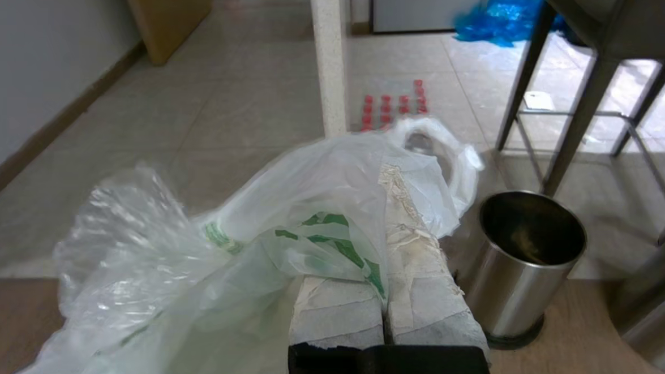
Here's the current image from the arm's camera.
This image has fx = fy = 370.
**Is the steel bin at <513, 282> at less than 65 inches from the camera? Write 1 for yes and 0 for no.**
1

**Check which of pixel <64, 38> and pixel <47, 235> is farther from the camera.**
Pixel <64, 38> is the farther one.

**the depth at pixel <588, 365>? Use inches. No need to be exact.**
31 inches or so.

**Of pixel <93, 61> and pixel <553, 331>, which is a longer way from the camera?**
Farther: pixel <93, 61>

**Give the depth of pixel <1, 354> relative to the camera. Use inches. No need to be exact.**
I'd say 35 inches.

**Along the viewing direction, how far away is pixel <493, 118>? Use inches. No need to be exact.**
The camera is 60 inches from pixel <493, 118>.

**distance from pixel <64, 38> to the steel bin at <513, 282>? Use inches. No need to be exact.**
It comes to 81 inches.

